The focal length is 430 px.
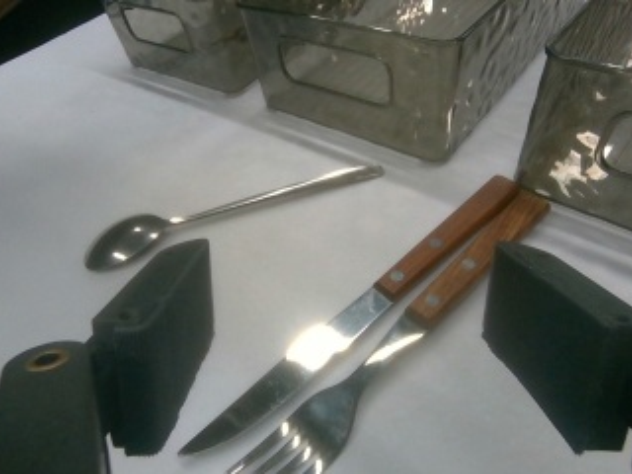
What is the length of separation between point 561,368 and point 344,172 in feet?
0.657

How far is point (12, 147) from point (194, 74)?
0.523 feet

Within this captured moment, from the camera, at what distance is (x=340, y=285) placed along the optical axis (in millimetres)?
213

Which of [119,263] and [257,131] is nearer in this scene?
[119,263]

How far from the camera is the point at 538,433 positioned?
0.158 m

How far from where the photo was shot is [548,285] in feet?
0.255

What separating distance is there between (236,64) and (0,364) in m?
0.251

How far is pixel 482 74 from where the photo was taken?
0.795 ft

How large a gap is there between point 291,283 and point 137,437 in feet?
0.491

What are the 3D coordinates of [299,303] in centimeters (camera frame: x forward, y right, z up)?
(20.9, -0.8, -3.2)

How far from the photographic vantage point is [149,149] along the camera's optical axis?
1.033 ft

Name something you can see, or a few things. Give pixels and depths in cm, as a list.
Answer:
- wood-handled knife (366, 316): 19.7 cm

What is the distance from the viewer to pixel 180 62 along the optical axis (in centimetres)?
35.7

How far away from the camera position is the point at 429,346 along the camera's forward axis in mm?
186

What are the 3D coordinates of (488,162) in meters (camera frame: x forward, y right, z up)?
(0.255, 0.102, 0.044)

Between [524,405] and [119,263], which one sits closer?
[524,405]

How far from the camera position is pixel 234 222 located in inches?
9.93

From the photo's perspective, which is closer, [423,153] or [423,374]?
[423,374]
